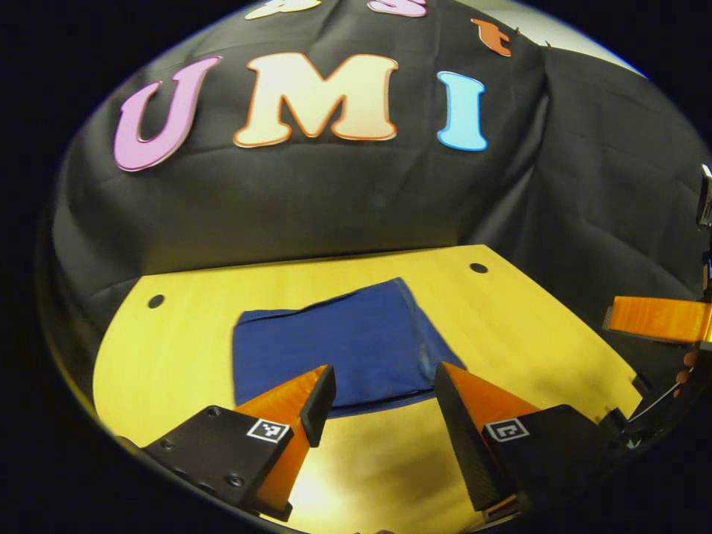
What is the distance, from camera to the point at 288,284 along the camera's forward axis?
43.2cm

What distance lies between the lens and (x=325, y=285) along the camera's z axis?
17.32 inches

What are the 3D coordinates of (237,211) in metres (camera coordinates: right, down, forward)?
(-0.219, -0.115, 0.386)

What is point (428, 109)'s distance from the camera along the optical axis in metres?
0.342

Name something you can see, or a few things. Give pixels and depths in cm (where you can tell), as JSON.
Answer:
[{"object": "yellow wooden table", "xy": [528, 326], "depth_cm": 36.1}, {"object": "dark blue jeans", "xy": [339, 348]}]

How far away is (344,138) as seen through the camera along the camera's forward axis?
35.2 cm

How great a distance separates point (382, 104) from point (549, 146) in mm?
579

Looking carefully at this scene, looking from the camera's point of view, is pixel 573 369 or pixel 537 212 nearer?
pixel 573 369

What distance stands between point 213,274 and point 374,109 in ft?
1.559

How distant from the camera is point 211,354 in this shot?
28.2cm

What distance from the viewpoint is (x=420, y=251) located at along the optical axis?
1.916 feet

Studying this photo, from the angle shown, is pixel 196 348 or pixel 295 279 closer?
pixel 196 348

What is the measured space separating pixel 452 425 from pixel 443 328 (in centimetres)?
29.8

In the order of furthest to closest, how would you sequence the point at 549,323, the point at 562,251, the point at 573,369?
the point at 562,251, the point at 549,323, the point at 573,369

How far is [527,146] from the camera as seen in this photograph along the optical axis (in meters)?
0.470

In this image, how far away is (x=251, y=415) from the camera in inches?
2.95

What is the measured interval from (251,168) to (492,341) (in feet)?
1.738

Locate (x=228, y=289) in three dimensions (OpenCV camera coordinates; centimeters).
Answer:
(-24.3, 4.6, 40.3)
